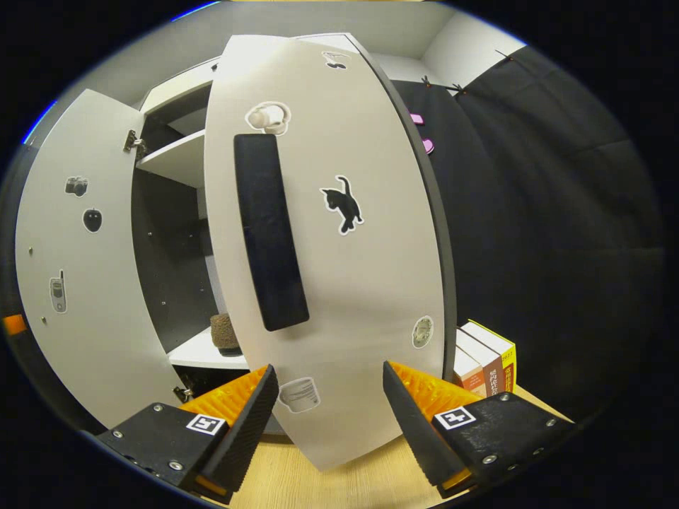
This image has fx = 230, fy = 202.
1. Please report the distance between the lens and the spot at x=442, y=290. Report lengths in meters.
0.29 m
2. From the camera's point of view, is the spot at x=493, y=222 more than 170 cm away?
no
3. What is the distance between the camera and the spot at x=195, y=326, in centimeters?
45 cm
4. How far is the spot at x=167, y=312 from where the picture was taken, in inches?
14 in
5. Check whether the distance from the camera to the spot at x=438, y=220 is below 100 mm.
no
